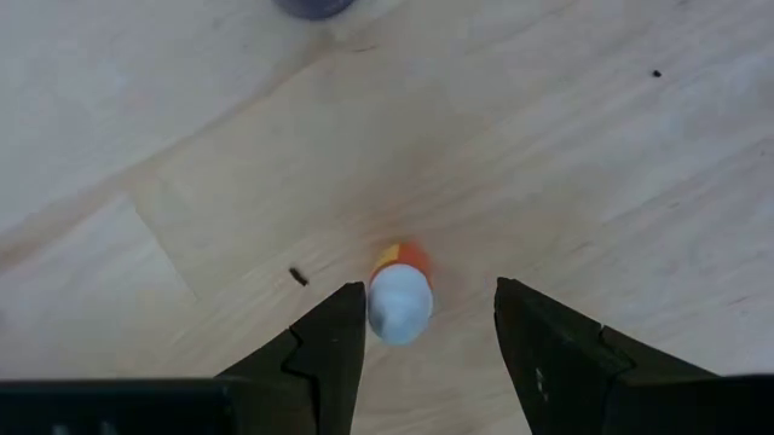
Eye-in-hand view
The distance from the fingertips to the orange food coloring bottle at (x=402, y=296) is 1.2 cm.
